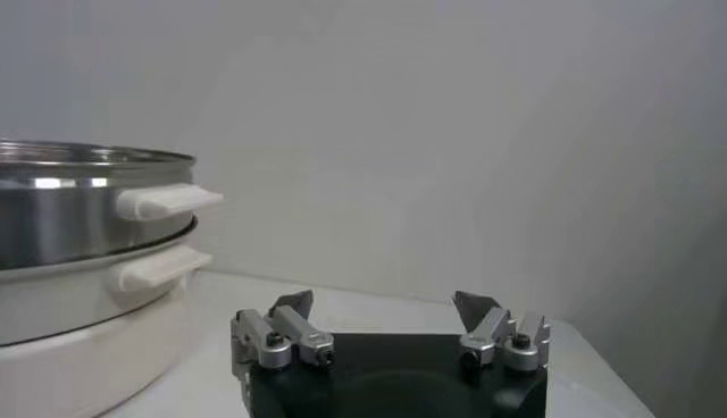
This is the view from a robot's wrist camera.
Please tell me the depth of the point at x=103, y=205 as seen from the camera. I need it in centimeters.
28 centimeters
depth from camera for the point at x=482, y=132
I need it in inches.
22 inches
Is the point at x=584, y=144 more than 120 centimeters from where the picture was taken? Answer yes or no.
No
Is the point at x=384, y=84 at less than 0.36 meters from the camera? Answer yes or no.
No
